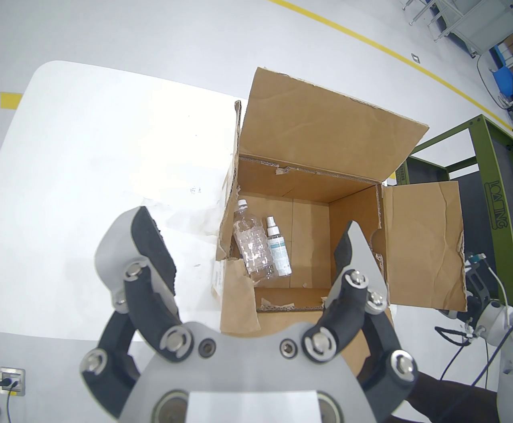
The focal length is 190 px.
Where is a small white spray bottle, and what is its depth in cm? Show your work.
Pixel: (276, 249)
Endpoints: (268, 216), (285, 276)
Apparent span = sqrt((285 - 268)**2 + (276 - 216)**2) = 62 px
Actual span ~ 13.8 cm
Depth = focal length * actual span / apparent span = 190 * 13.8 / 62 = 42.3 cm
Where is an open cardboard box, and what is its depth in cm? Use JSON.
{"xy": [341, 136], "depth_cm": 29.9}
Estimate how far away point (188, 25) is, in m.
1.240
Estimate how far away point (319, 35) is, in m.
1.611
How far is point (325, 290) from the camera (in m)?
0.450
